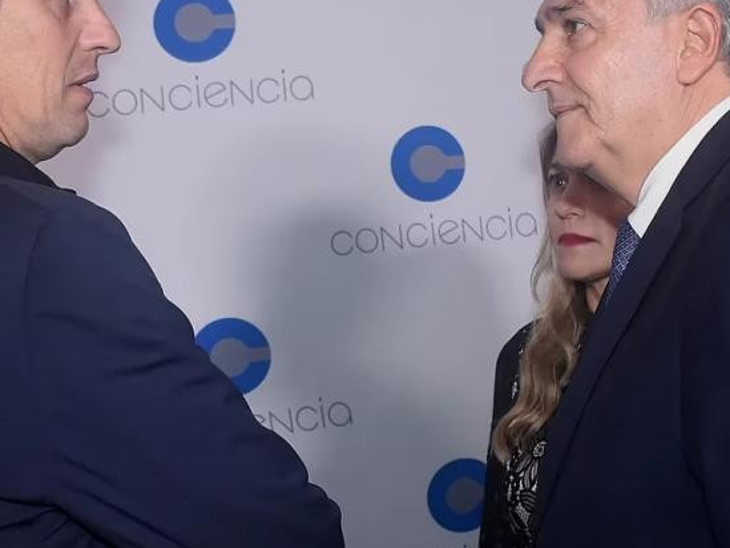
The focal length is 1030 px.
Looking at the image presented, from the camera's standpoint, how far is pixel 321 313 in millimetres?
1952

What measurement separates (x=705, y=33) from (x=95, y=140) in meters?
1.12

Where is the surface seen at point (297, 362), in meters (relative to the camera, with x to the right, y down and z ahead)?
(-0.13, 0.17, 1.95)

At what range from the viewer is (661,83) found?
48.3 inches

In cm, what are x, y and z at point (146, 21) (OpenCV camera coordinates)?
(-40, -47, 191)

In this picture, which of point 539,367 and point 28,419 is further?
point 539,367

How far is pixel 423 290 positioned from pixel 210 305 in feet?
1.35

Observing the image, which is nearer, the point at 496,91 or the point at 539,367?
the point at 539,367

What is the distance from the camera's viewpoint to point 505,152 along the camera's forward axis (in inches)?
80.3

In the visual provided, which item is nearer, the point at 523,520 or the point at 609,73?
the point at 609,73

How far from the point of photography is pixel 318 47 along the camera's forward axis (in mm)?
1967

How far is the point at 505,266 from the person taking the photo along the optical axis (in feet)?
6.70

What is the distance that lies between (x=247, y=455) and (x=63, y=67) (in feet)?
1.64

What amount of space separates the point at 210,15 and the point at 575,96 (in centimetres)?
89

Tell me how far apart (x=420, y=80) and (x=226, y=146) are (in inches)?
15.8

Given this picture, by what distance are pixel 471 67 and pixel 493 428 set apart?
28.6 inches

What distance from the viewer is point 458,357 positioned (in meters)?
2.01

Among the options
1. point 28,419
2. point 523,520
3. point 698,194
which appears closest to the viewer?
point 28,419

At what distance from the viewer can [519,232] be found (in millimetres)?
2041

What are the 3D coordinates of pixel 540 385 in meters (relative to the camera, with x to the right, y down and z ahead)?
(0.29, 0.18, 1.67)

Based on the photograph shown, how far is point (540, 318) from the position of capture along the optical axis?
70.2 inches

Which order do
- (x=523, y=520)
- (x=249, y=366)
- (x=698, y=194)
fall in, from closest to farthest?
(x=698, y=194), (x=523, y=520), (x=249, y=366)

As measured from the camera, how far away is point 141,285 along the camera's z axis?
98 cm
